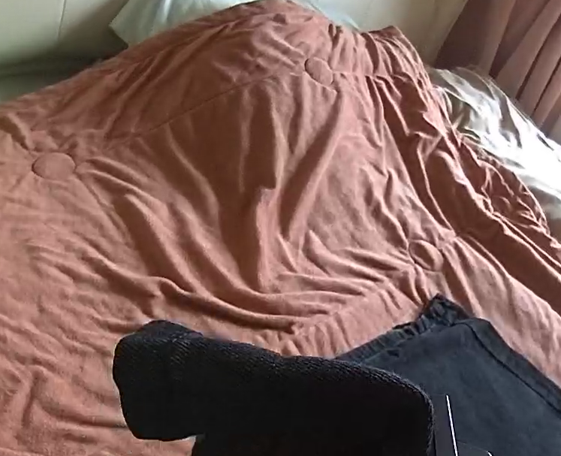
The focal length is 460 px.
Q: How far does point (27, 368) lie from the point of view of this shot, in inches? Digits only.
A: 11.5
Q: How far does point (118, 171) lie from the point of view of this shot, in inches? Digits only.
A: 20.2
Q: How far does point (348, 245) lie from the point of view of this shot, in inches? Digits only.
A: 22.6
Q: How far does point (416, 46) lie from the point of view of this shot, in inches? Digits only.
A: 57.2
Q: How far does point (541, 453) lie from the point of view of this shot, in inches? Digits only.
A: 14.5
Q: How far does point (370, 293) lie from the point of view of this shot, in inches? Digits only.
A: 20.3
